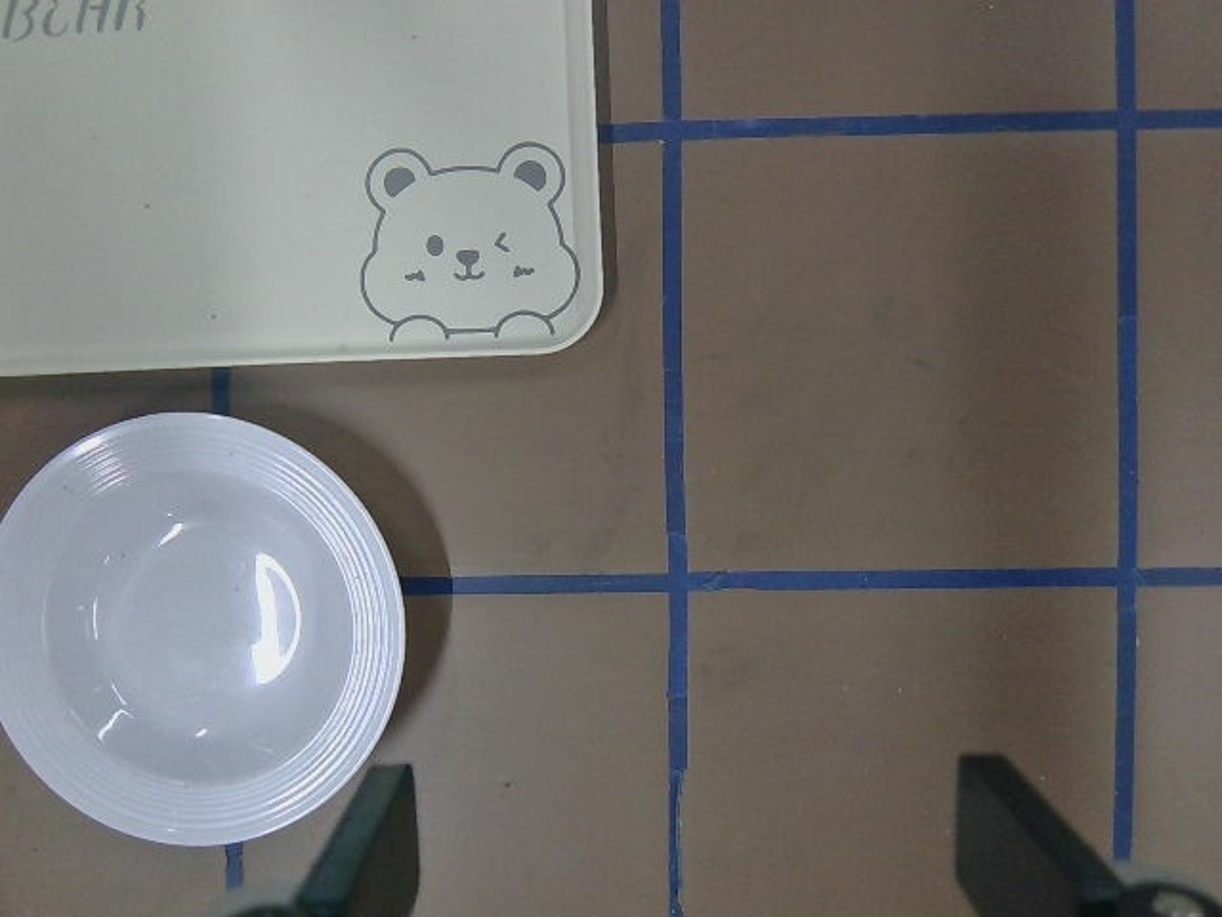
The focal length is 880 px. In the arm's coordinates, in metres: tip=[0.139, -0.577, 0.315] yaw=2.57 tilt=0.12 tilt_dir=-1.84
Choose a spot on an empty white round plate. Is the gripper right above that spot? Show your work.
Empty white round plate: at (191, 660)
Spot straight below the gripper: (662, 580)
Error right in the image ≈ -0.255 m
Error up in the image ≈ -0.038 m
Image right, in the arm's axes = (cos(yaw), sin(yaw)) = (cos(2.57), sin(2.57)) = (-0.841, 0.541)
Image up, in the arm's axes = (-sin(yaw), cos(yaw)) = (-0.541, -0.841)
Move = error right × image right + error up × image up = -0.255 × (-0.841, 0.541) + (-0.038) × (-0.541, -0.841) = (0.235, -0.106) m
New position = tip + move = (0.139, -0.577) + (0.235, -0.106) = (0.374, -0.683) m
Length of the move = √(0.235² + (-0.106)²) = 0.258 m
Lined up (within 0.02 m)? 0.258 ≥ 0.02, so no
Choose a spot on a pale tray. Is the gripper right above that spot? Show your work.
Pale tray: at (230, 191)
Spot straight below the gripper: (662, 580)
Error right in the image ≈ -0.225 m
Error up in the image ≈ 0.211 m
Image right, in the arm's axes = (cos(yaw), sin(yaw)) = (cos(2.57), sin(2.57)) = (-0.841, 0.541)
Image up, in the arm's axes = (-sin(yaw), cos(yaw)) = (-0.541, -0.841)
Move = error right × image right + error up × image up = -0.225 × (-0.841, 0.541) + 0.211 × (-0.541, -0.841) = (0.075, -0.299) m
New position = tip + move = (0.139, -0.577) + (0.075, -0.299) = (0.214, -0.876) m
Length of the move = √(0.075² + (-0.299)²) = 0.308 m
Lined up (within 0.02 m)? 0.308 ≥ 0.02, so no
